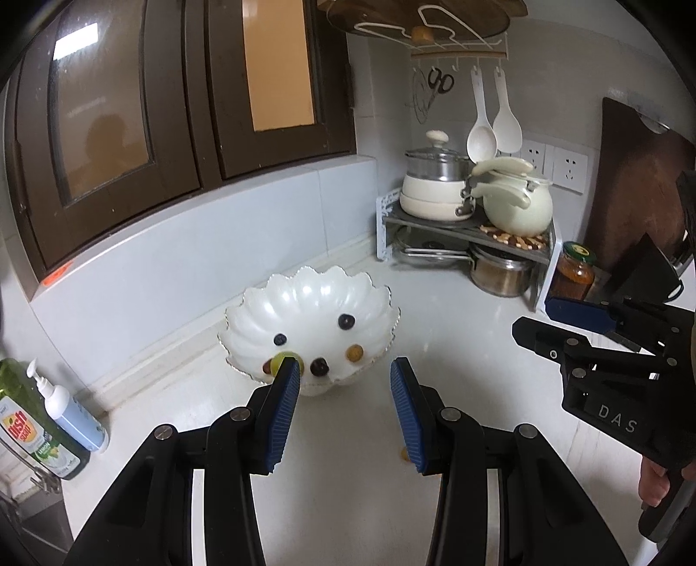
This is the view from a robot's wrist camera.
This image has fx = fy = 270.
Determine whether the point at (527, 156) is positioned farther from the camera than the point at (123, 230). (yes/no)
Yes
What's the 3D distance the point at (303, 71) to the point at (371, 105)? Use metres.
0.184m
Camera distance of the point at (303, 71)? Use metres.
0.443m
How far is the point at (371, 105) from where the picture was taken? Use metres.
0.522m
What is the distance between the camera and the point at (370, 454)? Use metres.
0.284m
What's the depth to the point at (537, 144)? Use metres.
0.412m
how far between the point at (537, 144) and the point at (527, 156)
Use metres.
0.044m
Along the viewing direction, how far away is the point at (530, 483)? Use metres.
0.043m
